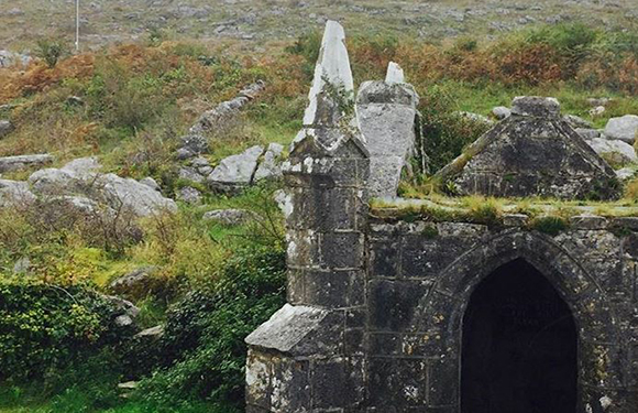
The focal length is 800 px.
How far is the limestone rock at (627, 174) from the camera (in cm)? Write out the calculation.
Endpoints: (616, 175), (636, 171)
Actual span ≈ 24.3 cm
Span in pixels = √((636 − 616)² + (175 − 171)²) = 20 px
Distance from the camera = focal length × actual span / span in pixels = 800 × 24.3 / 20 = 972.0 cm
